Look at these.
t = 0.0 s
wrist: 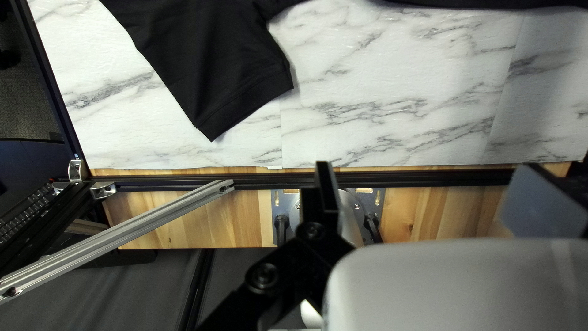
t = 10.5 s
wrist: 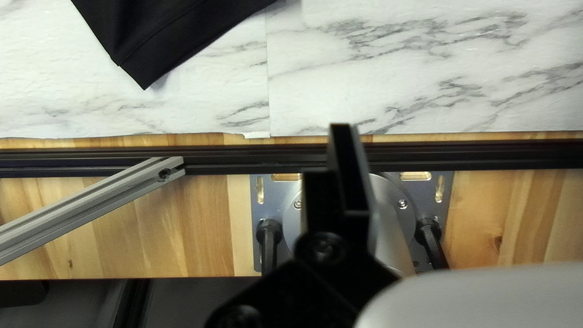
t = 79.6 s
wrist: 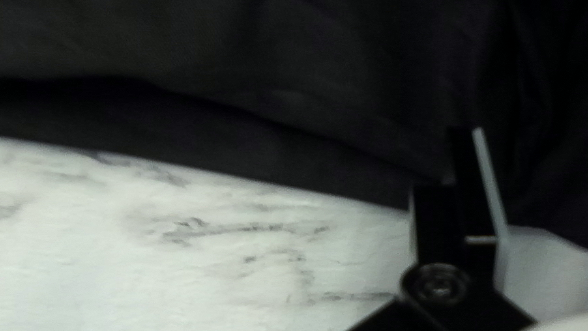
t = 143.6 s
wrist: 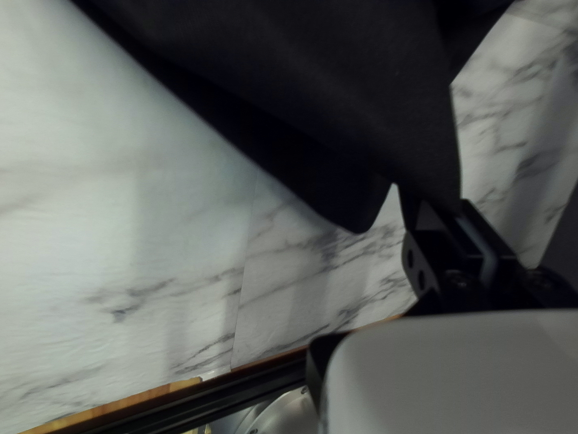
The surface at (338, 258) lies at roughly 32.9cm from the camera.
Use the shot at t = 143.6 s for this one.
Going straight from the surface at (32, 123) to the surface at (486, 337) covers 18.6cm.
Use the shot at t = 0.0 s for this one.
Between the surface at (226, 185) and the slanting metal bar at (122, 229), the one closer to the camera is the slanting metal bar at (122, 229).
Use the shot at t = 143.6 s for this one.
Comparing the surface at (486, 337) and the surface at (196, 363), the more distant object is the surface at (196, 363).
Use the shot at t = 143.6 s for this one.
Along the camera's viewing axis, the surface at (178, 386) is 28.6cm out.
